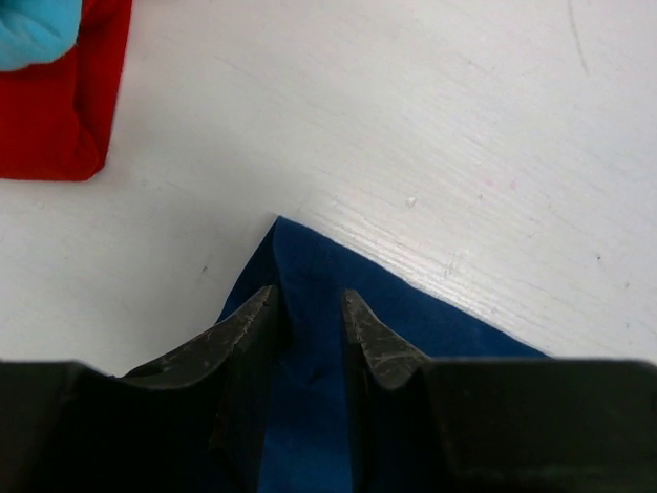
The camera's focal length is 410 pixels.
Q: Depth of point (419, 155) from the viewer?
A. 10.4 cm B. 18.3 cm
A: B
Q: Depth of point (492, 215) from the viewer?
A. 10.6 cm B. 3.4 cm C. 6.0 cm D. 18.6 cm
A: D
Q: Depth of point (168, 297) from the viewer?
A. 17.3 cm B. 28.2 cm
A: A
Q: Depth of point (173, 175) from the viewer?
A. 35.9 cm B. 74.4 cm C. 17.3 cm
A: C
Q: Depth of point (256, 329) from the viewer?
A. 6.9 cm B. 10.2 cm
A: B
